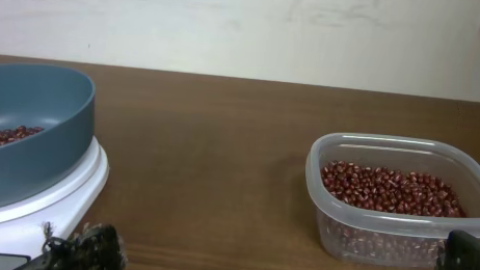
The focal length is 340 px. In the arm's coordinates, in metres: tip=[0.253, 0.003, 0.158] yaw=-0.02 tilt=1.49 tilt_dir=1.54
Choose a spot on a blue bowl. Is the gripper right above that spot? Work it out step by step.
Blue bowl: pixel (10, 96)
Where the gripper would land: below the image
Error right in the image ≈ -0.273 m
Error up in the image ≈ 0.242 m
Image right, in the arm's axes = (cos(yaw), sin(yaw)) = (cos(-0.02), sin(-0.02)) = (1.000, -0.020)
Image up, in the arm's axes = (-sin(yaw), cos(yaw)) = (0.020, 1.000)
Move = error right · image right + error up · image up = -0.273 · (1.000, -0.020) + 0.242 · (0.020, 1.000) = (-0.268, 0.247) m
Goal = tip + move = (0.253, 0.003) + (-0.268, 0.247) = (-0.015, 0.250) m
Distance to move = √((-0.268)² + 0.247²) = 0.364 m
Lined up (within 0.02 m)? 0.364 ≥ 0.02, so no
